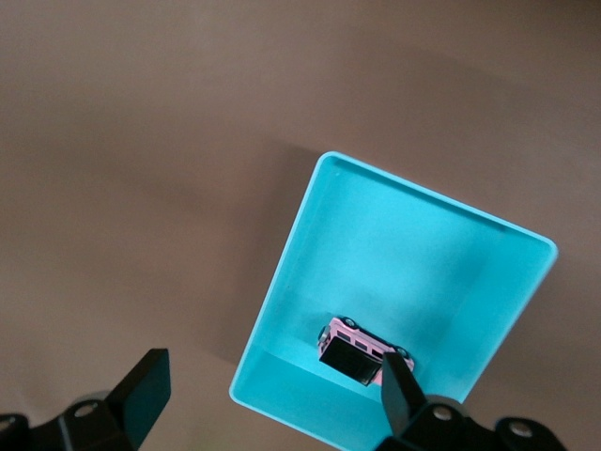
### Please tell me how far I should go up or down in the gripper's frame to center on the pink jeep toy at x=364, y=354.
down 12.9 cm

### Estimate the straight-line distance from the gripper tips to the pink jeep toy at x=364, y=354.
approx 31.1 cm

